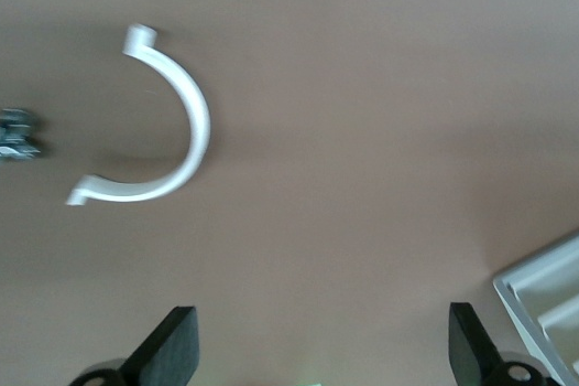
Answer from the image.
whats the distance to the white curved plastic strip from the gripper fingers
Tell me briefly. approx 36.7 centimetres
